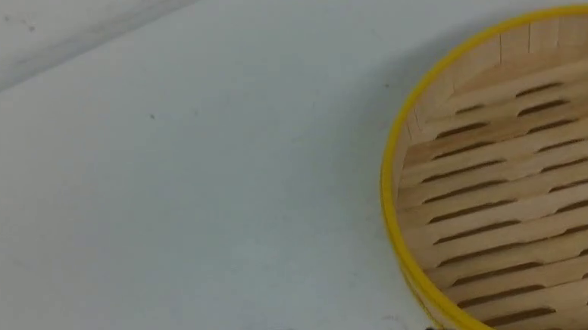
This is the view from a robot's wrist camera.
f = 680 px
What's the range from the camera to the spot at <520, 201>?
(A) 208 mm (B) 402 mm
B
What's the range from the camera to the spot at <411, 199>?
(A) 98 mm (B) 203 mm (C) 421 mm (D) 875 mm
C
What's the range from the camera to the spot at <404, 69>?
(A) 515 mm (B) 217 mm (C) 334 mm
A
